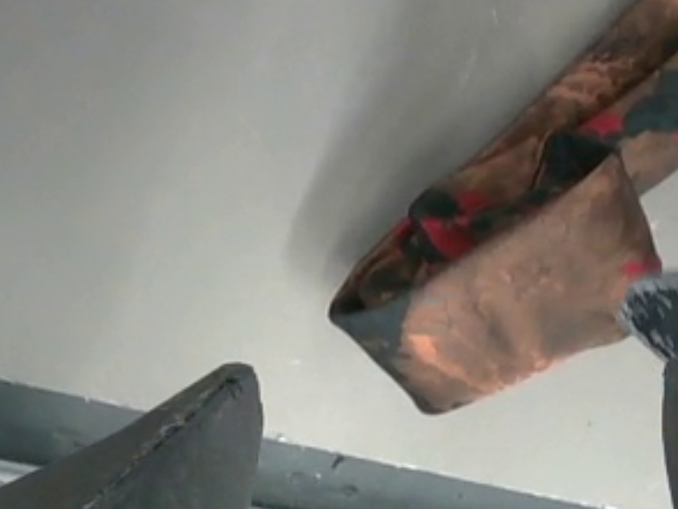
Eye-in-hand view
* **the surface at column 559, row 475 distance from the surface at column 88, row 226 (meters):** 0.186
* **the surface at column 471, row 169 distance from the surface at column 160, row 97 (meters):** 0.090
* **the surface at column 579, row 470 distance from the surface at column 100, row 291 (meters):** 0.181
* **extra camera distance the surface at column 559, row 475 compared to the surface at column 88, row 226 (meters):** 0.066
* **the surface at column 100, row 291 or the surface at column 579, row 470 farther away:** surface at column 579, row 470
